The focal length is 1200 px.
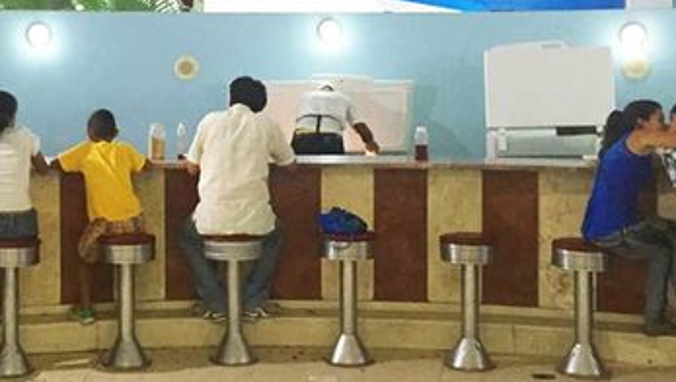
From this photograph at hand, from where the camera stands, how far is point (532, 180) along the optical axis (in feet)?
22.7

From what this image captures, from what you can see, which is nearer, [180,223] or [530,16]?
[180,223]

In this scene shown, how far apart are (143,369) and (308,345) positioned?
1043 mm

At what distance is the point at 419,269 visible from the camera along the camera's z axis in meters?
7.19

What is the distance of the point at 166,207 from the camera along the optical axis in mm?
7200

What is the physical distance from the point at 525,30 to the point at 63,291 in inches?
205

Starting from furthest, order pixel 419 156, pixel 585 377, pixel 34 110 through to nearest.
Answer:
pixel 34 110, pixel 419 156, pixel 585 377

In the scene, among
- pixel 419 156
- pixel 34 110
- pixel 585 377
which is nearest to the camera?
pixel 585 377

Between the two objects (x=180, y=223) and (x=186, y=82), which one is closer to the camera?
(x=180, y=223)

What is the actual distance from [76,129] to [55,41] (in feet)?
2.56

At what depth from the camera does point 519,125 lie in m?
9.71

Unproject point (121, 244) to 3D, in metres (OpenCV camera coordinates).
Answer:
(-1.15, 0.29, 6.37)

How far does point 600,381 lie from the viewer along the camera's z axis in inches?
248

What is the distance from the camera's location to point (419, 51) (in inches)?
423

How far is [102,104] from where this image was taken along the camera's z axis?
10340 millimetres

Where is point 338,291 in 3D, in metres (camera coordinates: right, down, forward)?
(0.00, 0.60, 7.26)

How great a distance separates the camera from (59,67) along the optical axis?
1019 centimetres

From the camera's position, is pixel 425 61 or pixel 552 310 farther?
pixel 425 61

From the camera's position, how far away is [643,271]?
6833 mm

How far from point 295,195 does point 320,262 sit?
43 centimetres

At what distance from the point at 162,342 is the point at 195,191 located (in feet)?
2.98

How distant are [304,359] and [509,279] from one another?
4.26ft

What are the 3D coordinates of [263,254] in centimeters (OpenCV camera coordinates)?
(-43, 36, 693)
